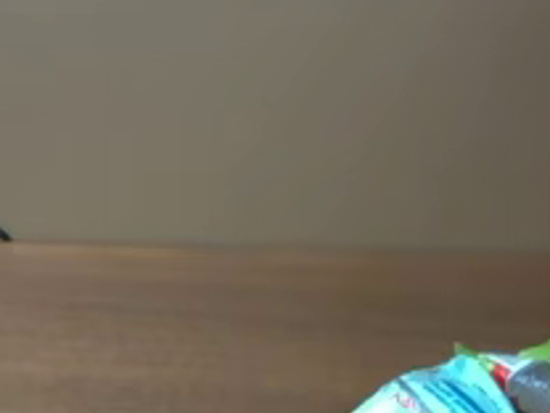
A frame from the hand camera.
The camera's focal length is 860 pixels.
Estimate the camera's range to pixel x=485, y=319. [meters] 0.559 m
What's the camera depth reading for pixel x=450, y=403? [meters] 0.396 m
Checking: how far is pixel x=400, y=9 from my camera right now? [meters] 0.583 m
